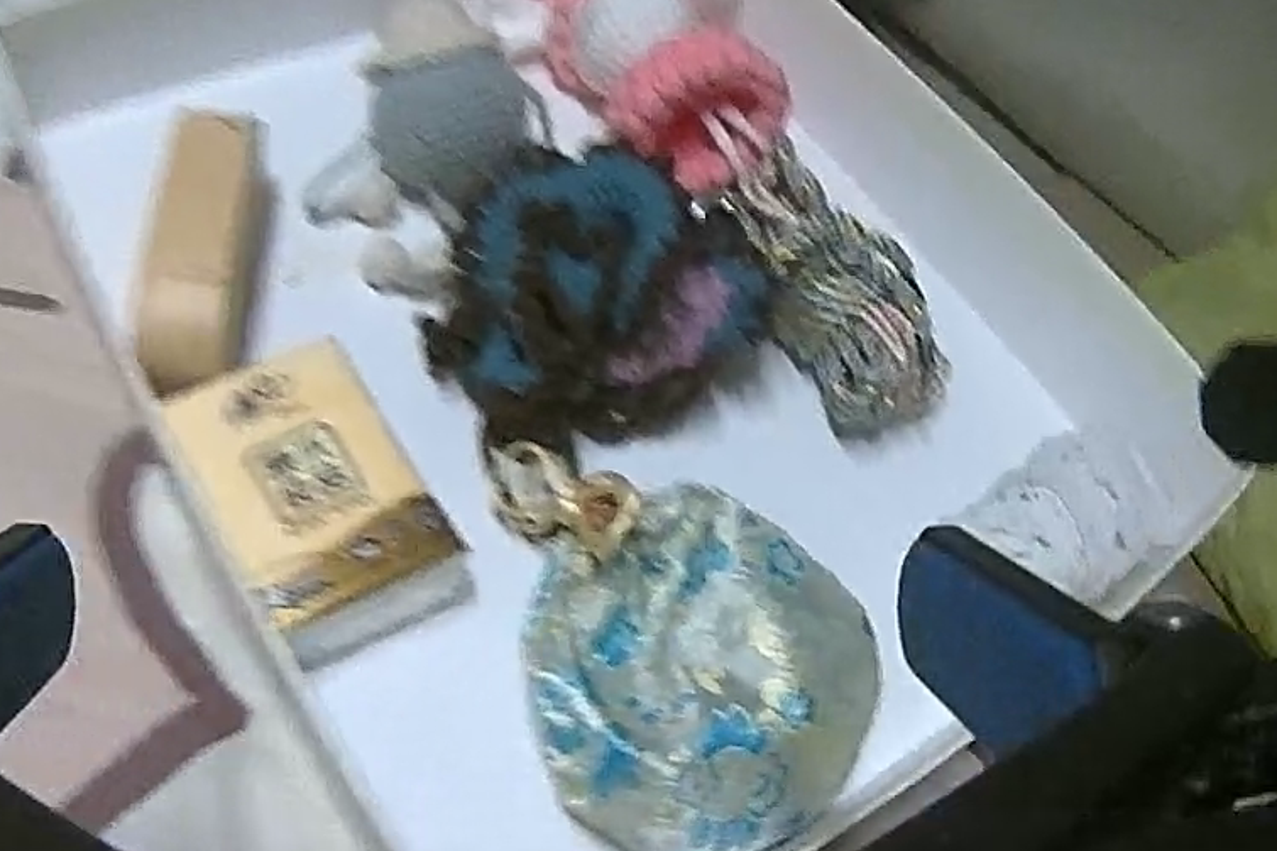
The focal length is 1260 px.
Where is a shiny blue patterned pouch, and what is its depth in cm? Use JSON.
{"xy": [701, 669], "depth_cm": 27.7}
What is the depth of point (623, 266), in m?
0.327
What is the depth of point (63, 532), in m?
0.305
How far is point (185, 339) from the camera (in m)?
0.310
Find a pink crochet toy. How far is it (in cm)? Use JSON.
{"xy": [643, 43], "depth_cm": 39.3}
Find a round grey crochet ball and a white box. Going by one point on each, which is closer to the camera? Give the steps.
Round grey crochet ball: pixel (447, 119), depth ≈ 37.8 cm
White box: pixel (418, 723), depth ≈ 28.5 cm
Compare the depths: 28.5 < 37.8
Answer: white box
